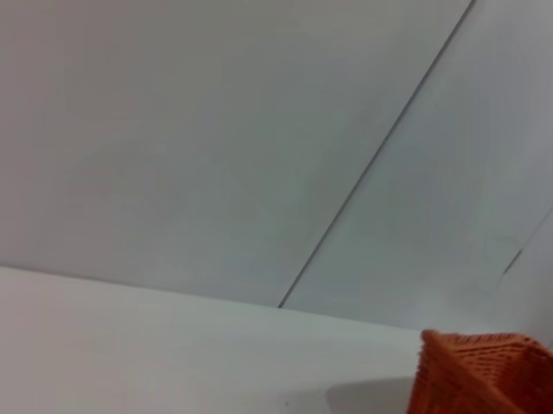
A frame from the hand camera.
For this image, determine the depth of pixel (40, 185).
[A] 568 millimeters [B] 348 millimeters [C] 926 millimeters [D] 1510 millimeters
[B]
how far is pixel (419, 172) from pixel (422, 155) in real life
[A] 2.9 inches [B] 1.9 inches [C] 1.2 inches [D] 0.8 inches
[D]
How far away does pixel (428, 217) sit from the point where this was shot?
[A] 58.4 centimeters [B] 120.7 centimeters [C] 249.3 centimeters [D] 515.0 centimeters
[A]
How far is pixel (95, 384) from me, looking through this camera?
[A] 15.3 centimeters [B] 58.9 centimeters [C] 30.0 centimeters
[C]
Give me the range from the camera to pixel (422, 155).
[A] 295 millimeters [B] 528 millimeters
[B]
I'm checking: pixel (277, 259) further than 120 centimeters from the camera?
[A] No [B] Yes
[A]
